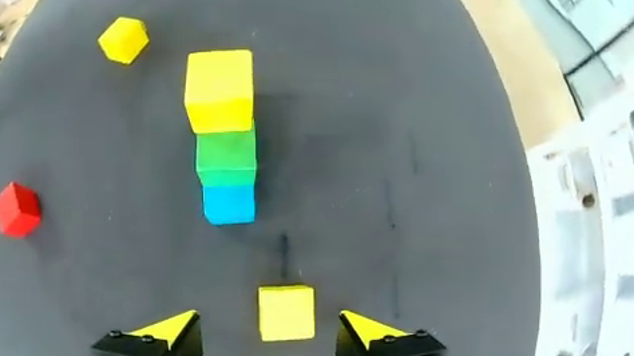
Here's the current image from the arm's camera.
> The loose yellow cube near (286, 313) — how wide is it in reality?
3.2 centimeters
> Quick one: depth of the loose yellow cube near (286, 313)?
15.2 centimeters
